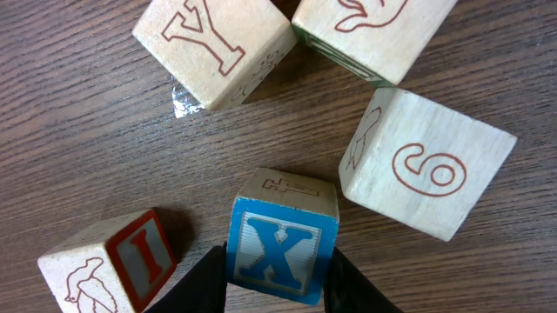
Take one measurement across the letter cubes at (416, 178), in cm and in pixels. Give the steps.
True size: about 3.0 cm
Edges: (398, 220), (447, 108)
Apparent size = sqrt((447 - 398)^2 + (220 - 108)^2) = 122 px
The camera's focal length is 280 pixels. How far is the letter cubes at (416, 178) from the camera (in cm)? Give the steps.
Distance from the camera = focal length * true size / apparent size = 280 * 3.0 / 122 = 6.9 cm
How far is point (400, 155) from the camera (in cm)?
6.9
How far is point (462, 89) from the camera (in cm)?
9.0
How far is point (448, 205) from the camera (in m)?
0.070
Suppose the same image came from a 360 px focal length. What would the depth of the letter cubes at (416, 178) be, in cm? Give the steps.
Distance from the camera = focal length * true size / apparent size = 360 * 3.0 / 122 = 8.9 cm
